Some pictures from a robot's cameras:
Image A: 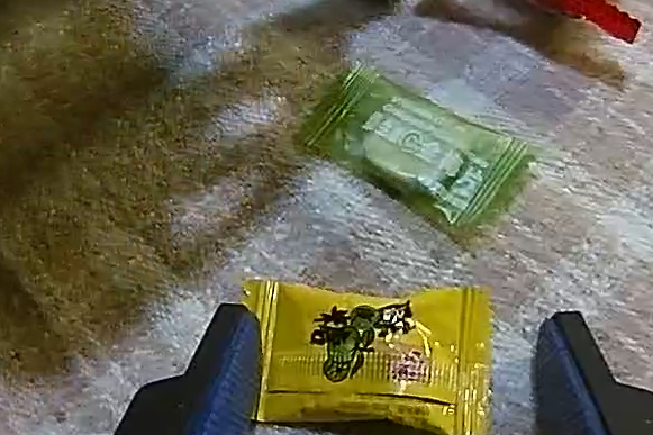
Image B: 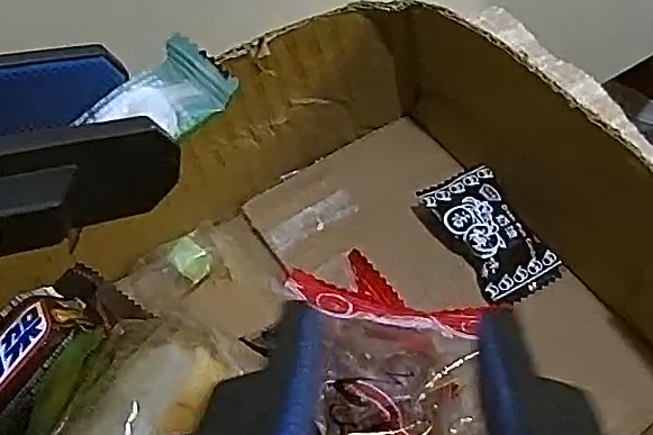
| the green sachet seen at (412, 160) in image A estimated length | 0.048 m |
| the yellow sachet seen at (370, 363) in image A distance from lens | 0.117 m |
